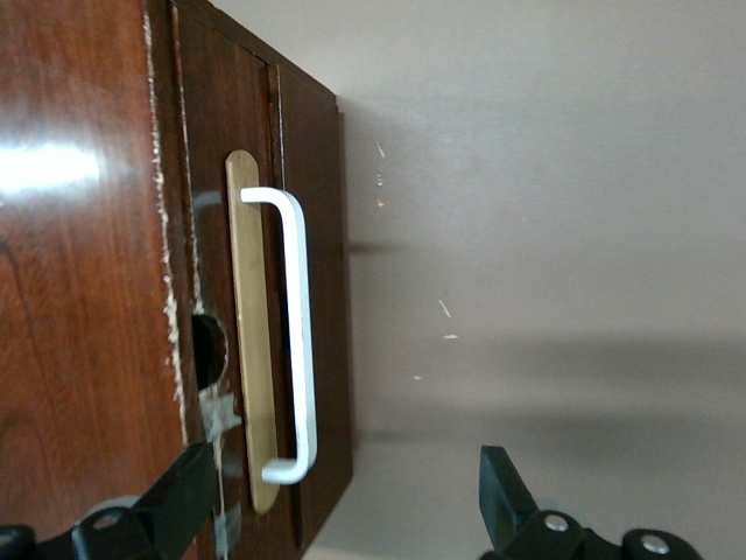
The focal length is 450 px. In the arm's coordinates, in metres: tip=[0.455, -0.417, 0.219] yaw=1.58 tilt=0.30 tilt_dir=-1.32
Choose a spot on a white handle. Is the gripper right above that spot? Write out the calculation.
White handle: pixel (281, 471)
Going straight down, the gripper lands at: (442, 317)
Offset right in the image ~ -0.066 m
Offset up in the image ~ -0.055 m
Image right, in the arm's axes = (cos(yaw), sin(yaw)) = (cos(1.58), sin(1.58)) = (-0.009, 1.000)
Image up, in the arm's axes = (-sin(yaw), cos(yaw)) = (-1.000, -0.009)
Move = offset right * image right + offset up * image up = -0.066 * (-0.009, 1.000) + (-0.055) * (-1.000, -0.009) = (0.056, -0.066) m
Goal = tip + move = (0.455, -0.417) + (0.056, -0.066) = (0.511, -0.483) m
Distance to move = sqrt(0.056**2 + (-0.066)**2) = 0.087 m
Lined up (within 0.02 m)? 0.087 >= 0.02, so no
